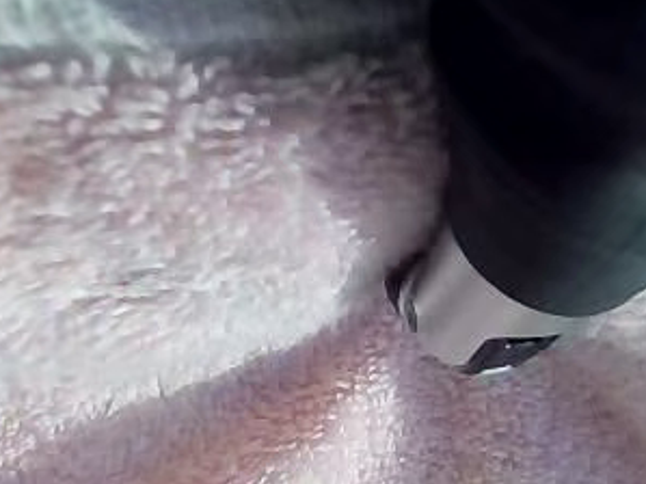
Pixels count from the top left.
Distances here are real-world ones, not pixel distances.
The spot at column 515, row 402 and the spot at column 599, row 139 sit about 2.4 inches from each other.
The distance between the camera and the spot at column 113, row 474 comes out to 4.5 inches.
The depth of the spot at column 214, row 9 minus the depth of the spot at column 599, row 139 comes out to 1.5 inches.
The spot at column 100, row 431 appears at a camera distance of 4.5 inches.
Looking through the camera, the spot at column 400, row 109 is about 3.6 inches away.
